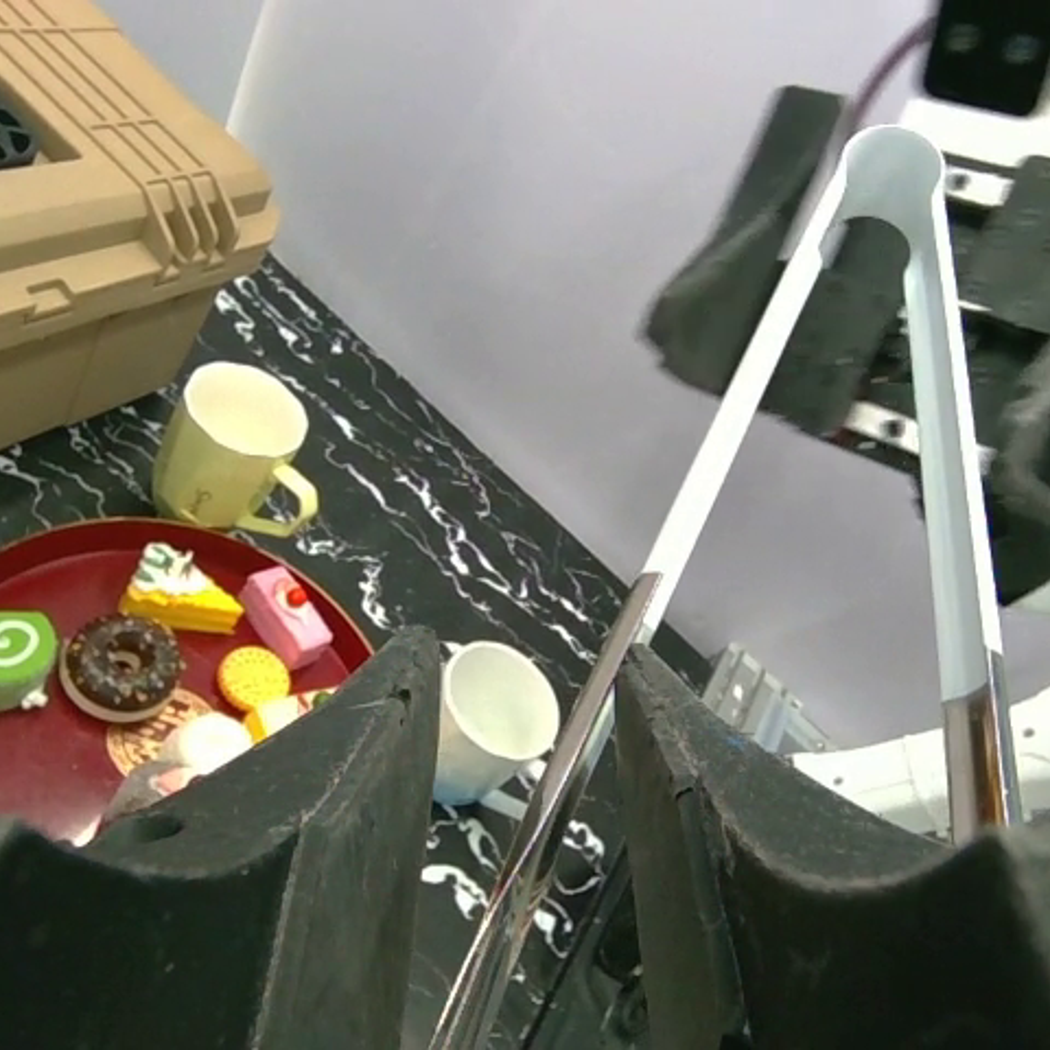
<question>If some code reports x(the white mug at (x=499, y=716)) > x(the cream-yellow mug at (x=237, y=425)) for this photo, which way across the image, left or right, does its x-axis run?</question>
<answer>Right.</answer>
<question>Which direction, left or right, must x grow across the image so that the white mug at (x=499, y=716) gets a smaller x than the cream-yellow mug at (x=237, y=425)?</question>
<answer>Left.</answer>
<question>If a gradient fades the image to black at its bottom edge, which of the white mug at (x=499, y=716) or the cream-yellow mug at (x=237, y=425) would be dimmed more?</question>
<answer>The white mug.</answer>
